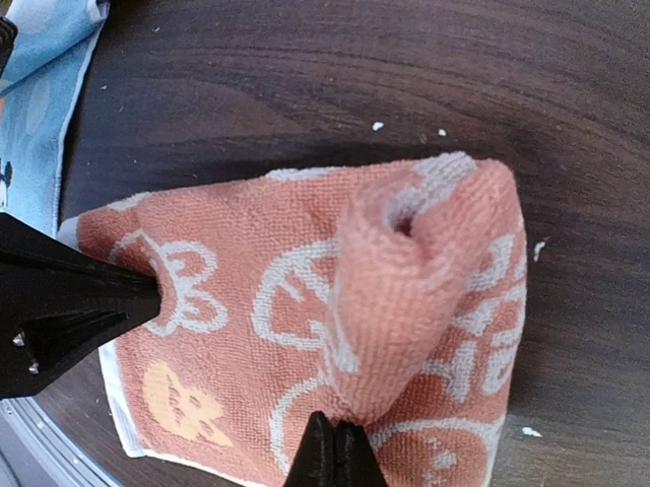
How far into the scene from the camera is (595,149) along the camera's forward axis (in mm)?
87

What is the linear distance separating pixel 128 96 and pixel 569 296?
21.4cm

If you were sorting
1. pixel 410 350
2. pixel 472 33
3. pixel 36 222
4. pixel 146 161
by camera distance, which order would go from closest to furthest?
pixel 410 350 → pixel 472 33 → pixel 146 161 → pixel 36 222

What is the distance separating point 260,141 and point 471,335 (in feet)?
0.321

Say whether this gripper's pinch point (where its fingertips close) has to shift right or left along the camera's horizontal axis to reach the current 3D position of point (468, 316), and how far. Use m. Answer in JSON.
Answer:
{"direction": "right", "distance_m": 0.033}

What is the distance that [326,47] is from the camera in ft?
0.371

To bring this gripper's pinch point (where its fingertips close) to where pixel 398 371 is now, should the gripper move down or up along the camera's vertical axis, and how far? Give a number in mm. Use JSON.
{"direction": "up", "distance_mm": 23}

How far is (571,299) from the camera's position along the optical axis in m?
0.093

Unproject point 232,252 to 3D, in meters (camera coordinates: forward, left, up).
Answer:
(0.110, 0.032, -0.004)

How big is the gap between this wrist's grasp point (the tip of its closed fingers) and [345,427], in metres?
0.014

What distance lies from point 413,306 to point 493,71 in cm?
8.3

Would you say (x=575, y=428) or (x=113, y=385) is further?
(x=113, y=385)

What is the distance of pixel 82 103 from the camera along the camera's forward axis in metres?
0.163

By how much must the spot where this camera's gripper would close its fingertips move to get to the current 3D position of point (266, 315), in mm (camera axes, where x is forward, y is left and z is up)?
(18, 22, 30)

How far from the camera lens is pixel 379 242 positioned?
7.2 centimetres

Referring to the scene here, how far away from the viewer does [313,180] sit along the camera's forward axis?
10.0cm

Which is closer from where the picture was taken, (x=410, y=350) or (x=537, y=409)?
(x=410, y=350)

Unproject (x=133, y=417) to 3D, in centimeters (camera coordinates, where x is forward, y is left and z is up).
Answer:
(14.2, 10.1, -9.1)

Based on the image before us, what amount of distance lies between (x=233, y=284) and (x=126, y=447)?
13.7cm

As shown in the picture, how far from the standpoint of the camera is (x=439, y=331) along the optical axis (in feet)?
0.243

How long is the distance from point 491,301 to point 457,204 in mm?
28

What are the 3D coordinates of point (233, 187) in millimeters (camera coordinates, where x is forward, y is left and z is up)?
(112, 33, 18)

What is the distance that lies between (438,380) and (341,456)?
3.2 centimetres

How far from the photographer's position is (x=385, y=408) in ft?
0.274

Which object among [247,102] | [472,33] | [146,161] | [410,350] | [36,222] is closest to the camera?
[410,350]

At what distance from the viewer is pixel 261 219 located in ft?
0.344
